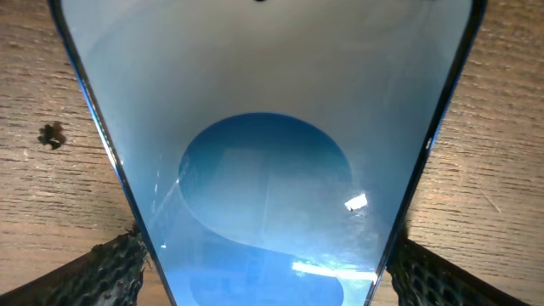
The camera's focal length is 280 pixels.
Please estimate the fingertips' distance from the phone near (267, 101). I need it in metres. 0.055 metres
